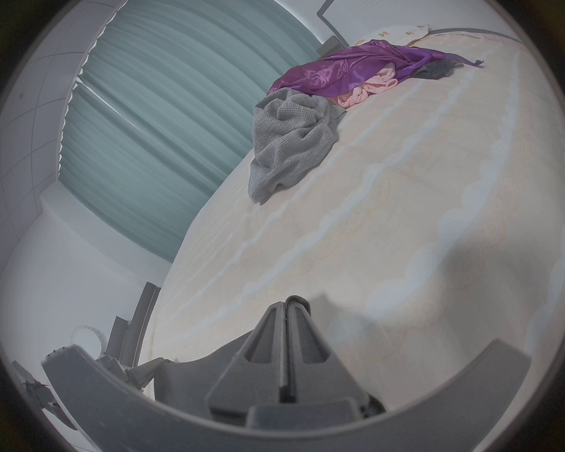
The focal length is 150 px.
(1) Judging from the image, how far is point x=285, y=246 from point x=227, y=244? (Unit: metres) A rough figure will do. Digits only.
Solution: 0.17
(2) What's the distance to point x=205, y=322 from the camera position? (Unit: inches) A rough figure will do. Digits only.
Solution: 7
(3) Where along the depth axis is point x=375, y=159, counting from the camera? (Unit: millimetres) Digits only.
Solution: 127
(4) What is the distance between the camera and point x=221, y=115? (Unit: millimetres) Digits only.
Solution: 1080
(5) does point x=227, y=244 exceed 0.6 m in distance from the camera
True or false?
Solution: False
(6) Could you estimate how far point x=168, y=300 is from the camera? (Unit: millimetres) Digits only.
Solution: 449
